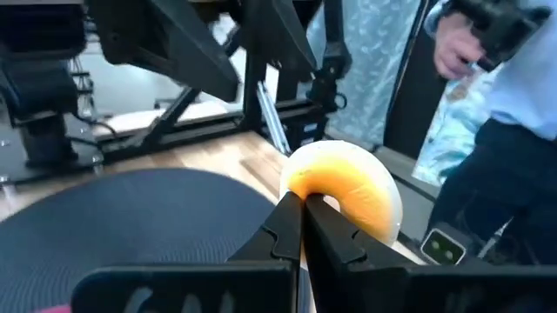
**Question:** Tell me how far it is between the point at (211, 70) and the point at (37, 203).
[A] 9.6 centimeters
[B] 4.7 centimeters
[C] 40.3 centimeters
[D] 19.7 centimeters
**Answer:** C

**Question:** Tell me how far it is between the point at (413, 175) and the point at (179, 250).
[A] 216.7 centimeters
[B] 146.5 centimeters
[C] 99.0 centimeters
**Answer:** A

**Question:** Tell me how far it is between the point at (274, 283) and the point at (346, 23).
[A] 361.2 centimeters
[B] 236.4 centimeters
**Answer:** B

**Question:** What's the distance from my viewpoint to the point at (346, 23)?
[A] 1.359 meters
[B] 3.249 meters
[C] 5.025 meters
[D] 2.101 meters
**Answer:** D

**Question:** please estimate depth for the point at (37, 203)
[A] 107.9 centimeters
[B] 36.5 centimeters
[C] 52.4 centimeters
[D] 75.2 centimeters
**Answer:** B

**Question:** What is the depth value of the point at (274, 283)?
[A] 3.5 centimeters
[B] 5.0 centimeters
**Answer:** A

